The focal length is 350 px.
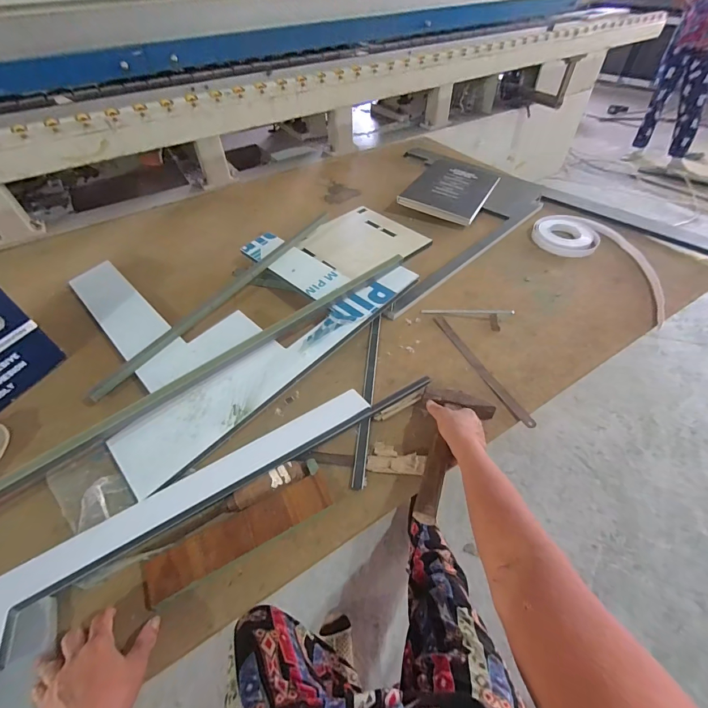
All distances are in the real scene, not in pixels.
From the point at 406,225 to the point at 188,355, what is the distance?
2.376 feet

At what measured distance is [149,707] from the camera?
31.03 inches

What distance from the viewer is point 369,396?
0.66 meters

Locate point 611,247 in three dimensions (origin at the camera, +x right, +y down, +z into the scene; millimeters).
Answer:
(718, -296, 970)

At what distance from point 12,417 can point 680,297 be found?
1489 millimetres

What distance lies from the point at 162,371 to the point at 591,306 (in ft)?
3.15

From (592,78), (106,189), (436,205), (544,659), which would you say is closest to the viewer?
(544,659)

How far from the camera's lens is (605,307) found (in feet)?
2.65

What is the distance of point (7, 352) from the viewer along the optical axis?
2.123ft

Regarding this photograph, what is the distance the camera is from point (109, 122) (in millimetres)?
828

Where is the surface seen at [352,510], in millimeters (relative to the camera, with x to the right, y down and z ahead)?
(-2, 240, 532)

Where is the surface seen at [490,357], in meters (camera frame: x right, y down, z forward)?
(0.283, 0.006, 0.723)

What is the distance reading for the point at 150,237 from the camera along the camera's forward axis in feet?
3.64

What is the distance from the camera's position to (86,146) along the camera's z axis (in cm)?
83.0

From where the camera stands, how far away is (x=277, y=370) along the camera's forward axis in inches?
26.01

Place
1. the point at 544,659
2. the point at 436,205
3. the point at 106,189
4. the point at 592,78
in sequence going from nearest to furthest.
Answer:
the point at 544,659 → the point at 436,205 → the point at 106,189 → the point at 592,78

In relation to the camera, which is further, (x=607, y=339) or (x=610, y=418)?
(x=610, y=418)

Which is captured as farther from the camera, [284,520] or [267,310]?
[267,310]

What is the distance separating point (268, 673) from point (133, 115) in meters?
1.17

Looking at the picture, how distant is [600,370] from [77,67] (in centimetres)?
191.5

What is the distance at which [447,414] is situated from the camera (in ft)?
1.83

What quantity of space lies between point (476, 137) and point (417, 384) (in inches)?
66.57
